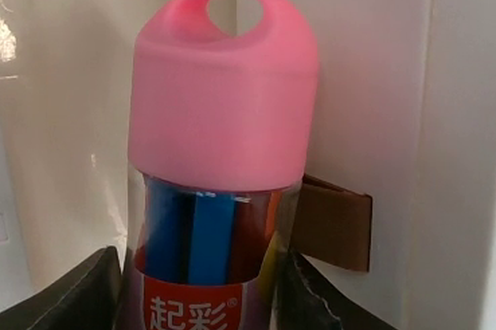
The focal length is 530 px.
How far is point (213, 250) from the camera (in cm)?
12.0
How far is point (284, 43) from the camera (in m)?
0.114
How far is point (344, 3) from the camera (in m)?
0.119
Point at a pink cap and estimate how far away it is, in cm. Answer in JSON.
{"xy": [222, 103], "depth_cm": 11.2}
